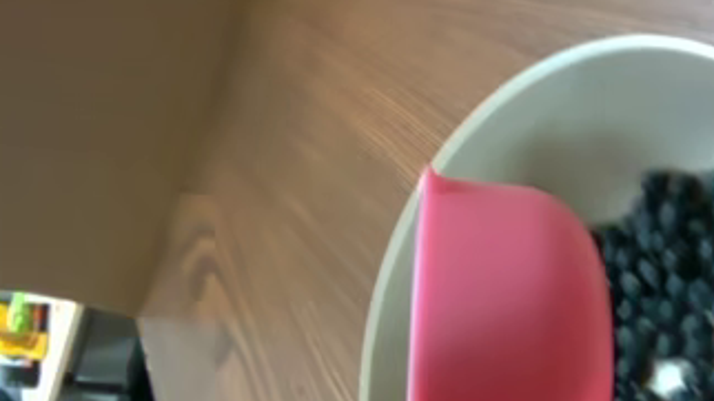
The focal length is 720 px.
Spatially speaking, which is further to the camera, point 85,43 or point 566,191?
point 85,43

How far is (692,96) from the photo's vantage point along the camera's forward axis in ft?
0.623

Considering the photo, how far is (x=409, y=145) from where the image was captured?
462 millimetres

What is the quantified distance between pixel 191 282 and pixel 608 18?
57.5cm

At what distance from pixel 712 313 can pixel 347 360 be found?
0.988 feet

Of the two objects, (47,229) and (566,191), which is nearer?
(566,191)

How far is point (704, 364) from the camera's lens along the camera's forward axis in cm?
19.3

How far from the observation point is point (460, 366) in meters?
0.113

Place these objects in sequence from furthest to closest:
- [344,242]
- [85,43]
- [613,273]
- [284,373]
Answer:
[85,43], [284,373], [344,242], [613,273]

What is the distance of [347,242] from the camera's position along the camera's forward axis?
19.85 inches

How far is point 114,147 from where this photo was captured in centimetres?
87.3

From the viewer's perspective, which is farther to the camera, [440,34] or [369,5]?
[369,5]

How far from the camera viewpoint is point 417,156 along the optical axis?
0.451 metres

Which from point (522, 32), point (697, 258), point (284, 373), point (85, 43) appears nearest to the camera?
point (697, 258)

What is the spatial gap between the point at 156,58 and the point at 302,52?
10.29 inches

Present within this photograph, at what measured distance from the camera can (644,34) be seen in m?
0.313

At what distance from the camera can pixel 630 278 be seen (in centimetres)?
21.6

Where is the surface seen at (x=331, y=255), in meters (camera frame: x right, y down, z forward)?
(-0.017, 0.041, 0.520)

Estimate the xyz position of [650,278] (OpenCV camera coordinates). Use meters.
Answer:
(0.089, 0.023, 0.210)

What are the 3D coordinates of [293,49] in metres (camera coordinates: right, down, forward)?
(-0.055, -0.136, 0.681)

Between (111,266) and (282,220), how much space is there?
16.04 inches

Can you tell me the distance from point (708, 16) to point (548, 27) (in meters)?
0.097

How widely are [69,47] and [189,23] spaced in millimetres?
128
